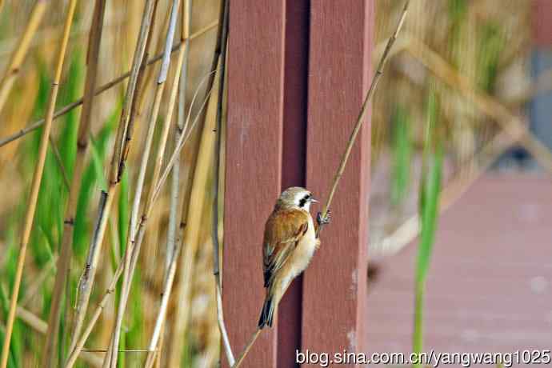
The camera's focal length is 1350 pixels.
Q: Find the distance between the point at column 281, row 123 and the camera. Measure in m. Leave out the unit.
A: 0.761
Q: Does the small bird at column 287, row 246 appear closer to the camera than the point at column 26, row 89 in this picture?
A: Yes.
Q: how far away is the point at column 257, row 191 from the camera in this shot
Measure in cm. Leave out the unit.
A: 75.8
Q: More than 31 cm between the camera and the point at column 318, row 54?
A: Yes.
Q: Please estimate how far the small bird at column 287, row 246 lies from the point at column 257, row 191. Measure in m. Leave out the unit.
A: 0.044
